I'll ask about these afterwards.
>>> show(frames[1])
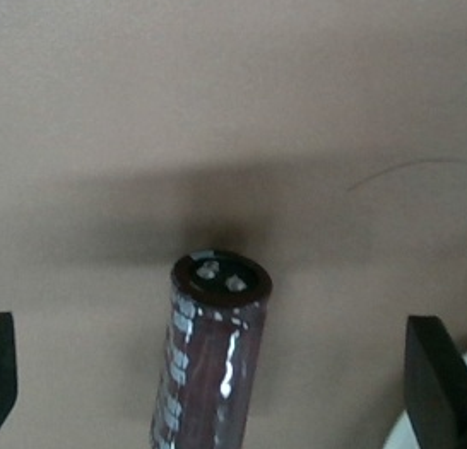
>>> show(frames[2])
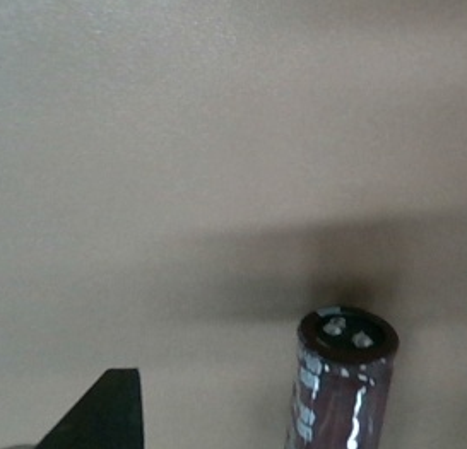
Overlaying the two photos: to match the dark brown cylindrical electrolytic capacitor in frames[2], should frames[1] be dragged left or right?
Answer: right
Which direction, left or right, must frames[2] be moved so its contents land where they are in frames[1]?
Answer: left
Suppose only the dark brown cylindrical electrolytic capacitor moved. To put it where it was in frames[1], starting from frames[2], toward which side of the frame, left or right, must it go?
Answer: left
